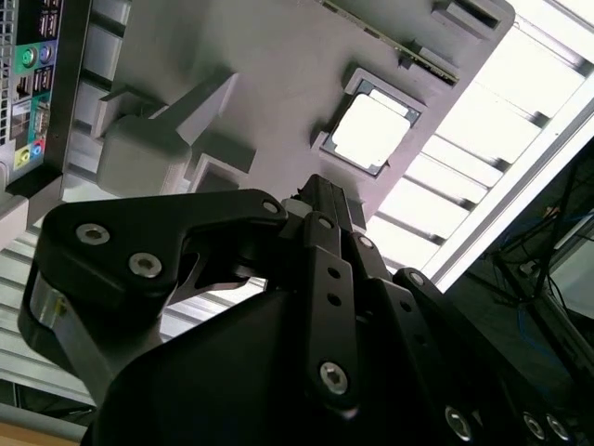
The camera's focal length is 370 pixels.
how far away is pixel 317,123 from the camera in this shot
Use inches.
10.5 in
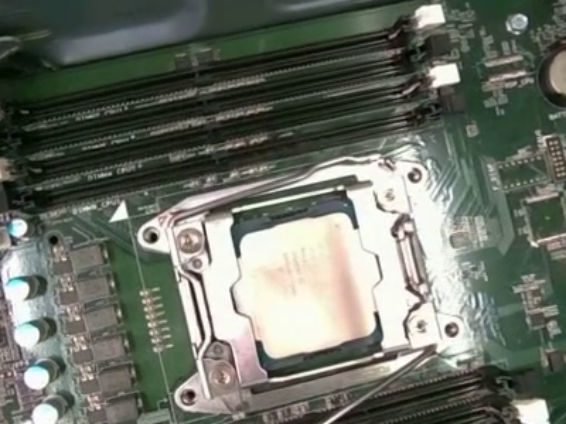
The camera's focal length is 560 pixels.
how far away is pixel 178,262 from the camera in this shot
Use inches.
7.3 in
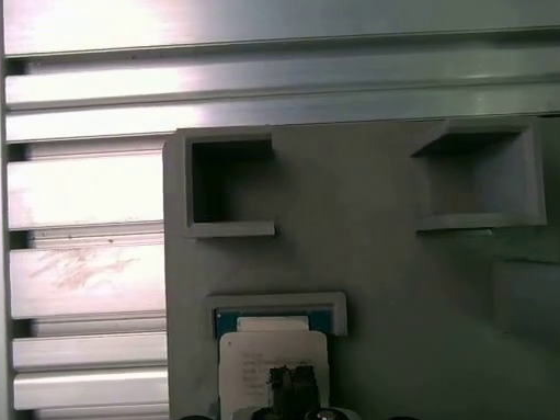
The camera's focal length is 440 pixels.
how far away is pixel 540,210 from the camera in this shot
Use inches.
6.0 in
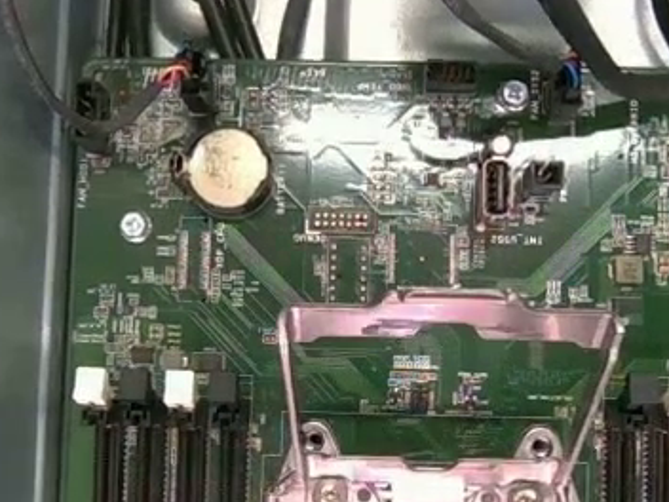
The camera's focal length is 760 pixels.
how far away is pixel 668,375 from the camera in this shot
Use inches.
7.1 in
